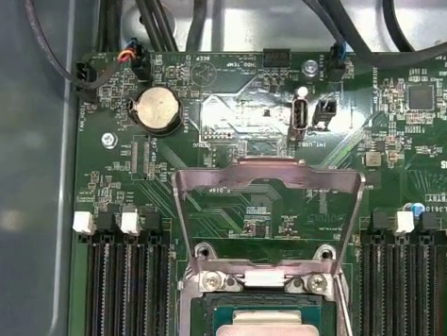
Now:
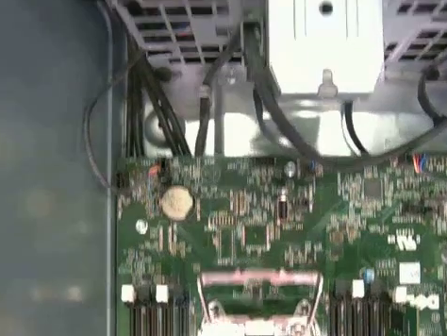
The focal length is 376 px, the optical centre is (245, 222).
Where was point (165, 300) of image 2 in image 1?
[134, 231]
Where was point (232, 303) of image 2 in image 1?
[227, 245]
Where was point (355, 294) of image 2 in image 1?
[401, 229]
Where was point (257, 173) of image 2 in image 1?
[266, 74]
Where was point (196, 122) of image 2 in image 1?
[189, 19]
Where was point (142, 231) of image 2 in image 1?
[110, 146]
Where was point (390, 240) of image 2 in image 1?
[445, 165]
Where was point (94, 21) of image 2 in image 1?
out of view
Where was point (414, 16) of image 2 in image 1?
out of view
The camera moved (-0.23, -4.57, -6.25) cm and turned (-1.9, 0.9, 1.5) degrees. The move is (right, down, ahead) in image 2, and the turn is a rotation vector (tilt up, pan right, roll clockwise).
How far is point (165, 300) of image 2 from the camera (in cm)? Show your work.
In image 1: (134, 231)
Lens distortion: small
With the camera's turn undone = (134, 231) rotated by (1.9, -0.9, -1.5) degrees = (128, 222)
Disparity in y = 222 - 300 = -78 px
Pixels from centre = 222 - 222 = 0 px
Depth = (focal length * move down - pixels from centre * move ahead) / disparity = (376 * (-4.57) - 0 * (-6.25)) / (-78) = (-1718.32 - 0) / (-78) = -1718.32 / (-78) = 22.0 cm
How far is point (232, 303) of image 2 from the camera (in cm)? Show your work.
In image 1: (227, 245)
Lens distortion: small
With the camera's turn undone = (227, 245) rotated by (1.9, -0.9, -1.5) degrees = (222, 233)
Disparity in y = 233 - 303 = -70 px
Pixels from centre = 233 - 222 = 11 px
Depth = (focal length * move down - pixels from centre * move ahead) / disparity = (376 * (-4.57) - 11 * (-6.25)) / (-70) = (-1718.32 - (-68.75)) / (-70) = -1649.57 / (-70) = 23.6 cm
